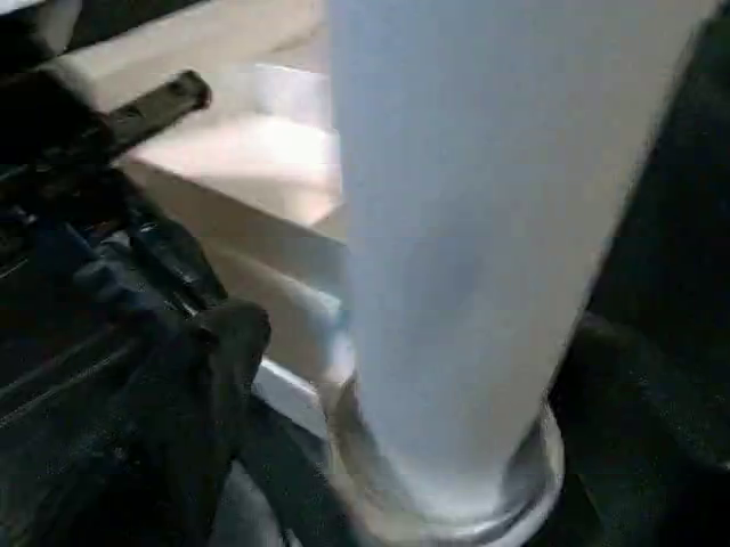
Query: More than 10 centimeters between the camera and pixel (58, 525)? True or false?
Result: false
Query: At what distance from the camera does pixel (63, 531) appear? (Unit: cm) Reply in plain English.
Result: Depth: 5.0 centimeters.
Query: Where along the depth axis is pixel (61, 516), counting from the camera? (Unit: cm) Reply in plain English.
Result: Its depth is about 5.1 centimeters.
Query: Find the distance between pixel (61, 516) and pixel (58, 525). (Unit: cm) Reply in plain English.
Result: About 0.1 centimeters.
